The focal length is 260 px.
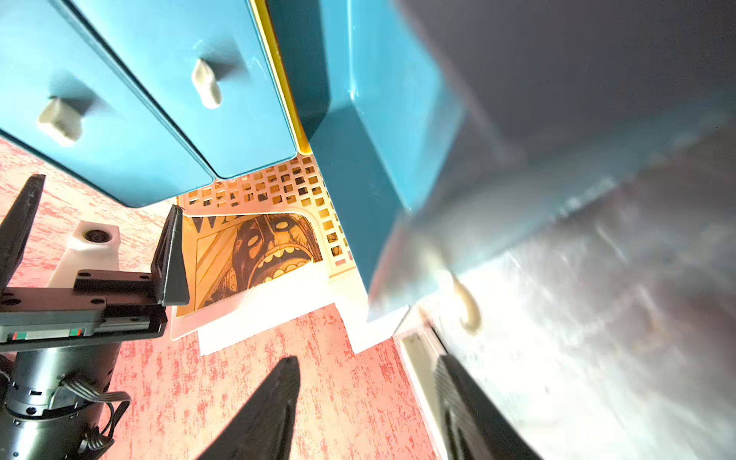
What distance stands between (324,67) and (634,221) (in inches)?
8.82

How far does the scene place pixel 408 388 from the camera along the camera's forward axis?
62.4 centimetres

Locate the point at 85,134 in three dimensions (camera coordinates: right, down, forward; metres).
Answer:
(-0.169, -0.052, 0.156)

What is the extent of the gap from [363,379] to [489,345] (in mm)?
552

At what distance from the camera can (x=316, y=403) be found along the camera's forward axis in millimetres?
614

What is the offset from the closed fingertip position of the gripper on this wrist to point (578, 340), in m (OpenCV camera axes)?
(0.080, -0.011, 0.002)

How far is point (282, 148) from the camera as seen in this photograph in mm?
228

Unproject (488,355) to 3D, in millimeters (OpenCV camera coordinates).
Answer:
(83, 80, 171)

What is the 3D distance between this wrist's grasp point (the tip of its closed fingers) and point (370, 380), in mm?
617

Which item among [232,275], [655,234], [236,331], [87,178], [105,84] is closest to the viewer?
[655,234]

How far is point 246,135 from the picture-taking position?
202mm

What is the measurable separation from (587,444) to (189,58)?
26.1 cm

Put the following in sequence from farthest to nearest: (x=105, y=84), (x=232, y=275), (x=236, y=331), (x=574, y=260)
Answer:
1. (x=236, y=331)
2. (x=232, y=275)
3. (x=105, y=84)
4. (x=574, y=260)

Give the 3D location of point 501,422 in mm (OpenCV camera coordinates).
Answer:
(36, 47, 67)

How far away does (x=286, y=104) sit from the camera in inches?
7.62

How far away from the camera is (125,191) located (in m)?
0.202

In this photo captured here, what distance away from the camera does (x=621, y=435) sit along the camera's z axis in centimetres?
9.2

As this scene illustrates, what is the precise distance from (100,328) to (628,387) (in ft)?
0.994

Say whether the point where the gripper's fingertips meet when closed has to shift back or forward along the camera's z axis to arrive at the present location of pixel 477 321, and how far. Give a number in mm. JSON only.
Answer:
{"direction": "forward", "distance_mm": 76}

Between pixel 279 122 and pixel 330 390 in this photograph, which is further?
pixel 330 390

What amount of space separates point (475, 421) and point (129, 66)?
0.690ft

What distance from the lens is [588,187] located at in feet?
0.246

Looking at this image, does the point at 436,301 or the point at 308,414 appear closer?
the point at 436,301

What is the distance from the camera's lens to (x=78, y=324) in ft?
0.593

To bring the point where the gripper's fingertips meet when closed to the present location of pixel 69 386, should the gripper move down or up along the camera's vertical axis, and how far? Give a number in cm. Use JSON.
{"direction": "down", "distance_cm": 5.9}

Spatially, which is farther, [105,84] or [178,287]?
[178,287]
